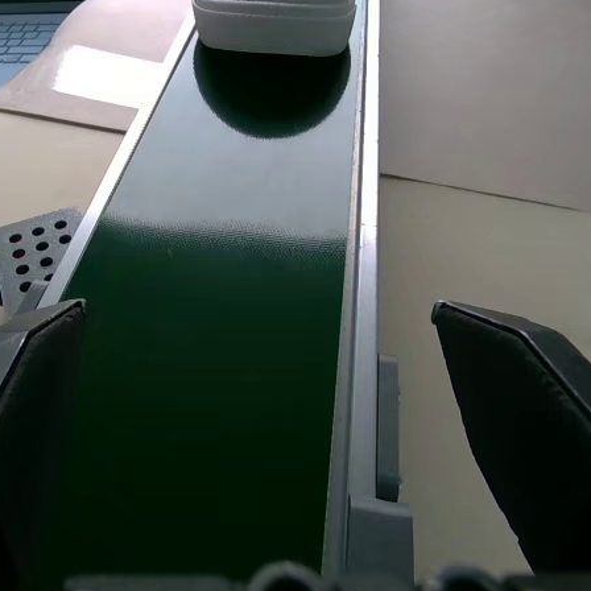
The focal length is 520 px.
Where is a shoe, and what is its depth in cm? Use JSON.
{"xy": [300, 15], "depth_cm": 23.1}
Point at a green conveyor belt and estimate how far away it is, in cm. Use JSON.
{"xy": [211, 271], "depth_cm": 16.4}
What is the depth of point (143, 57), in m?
0.352
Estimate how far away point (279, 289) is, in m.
0.156
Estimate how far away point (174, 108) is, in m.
0.215
